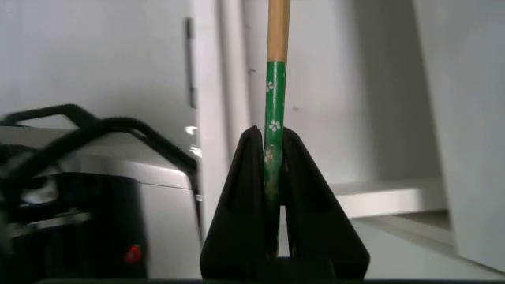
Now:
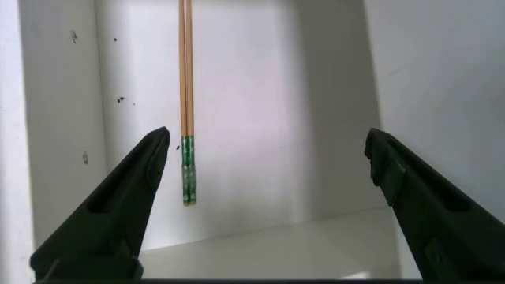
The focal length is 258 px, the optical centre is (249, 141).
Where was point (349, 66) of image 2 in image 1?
[402, 38]
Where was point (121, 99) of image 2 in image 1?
hidden
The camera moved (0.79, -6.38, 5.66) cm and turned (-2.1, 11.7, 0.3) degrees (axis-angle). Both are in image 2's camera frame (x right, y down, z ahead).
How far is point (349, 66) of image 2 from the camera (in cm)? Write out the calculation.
Same point in image 1: (402, 38)
Lens distortion: small
Corrected for the turn = (402, 38) rotated by (2.1, -11.7, -0.3) degrees = (339, 36)
Parallax in y = 36 - 66 = -30 px
Pixels from centre = 36 - 141 = -105 px
Depth = (focal length * move down - pixels from centre * move ahead) / parallax = (258 * (-6.38) - (-105) * 5.66) / (-30) = (-1646.04 - (-594.3)) / (-30) = -1051.74 / (-30) = 35.1 cm
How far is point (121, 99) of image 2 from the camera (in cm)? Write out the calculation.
Same point in image 1: hidden, so can't triangulate
Depth by eye ~ 29.0 cm
